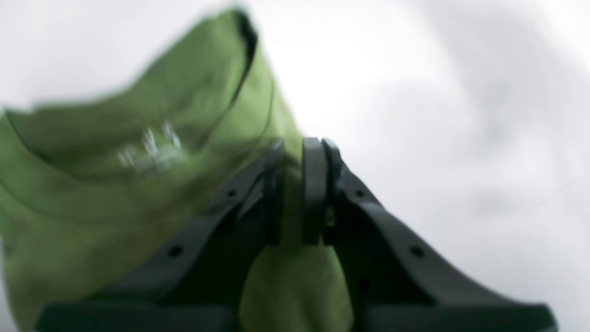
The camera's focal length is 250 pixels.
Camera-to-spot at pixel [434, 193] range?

Somewhere near 15.5cm.

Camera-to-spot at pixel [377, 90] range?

Somewhere near 17.3cm.

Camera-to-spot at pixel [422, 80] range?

Somewhere near 17.6cm.

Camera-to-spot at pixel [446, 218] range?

Somewhere near 15.2cm.

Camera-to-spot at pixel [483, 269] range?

Somewhere near 14.6cm.

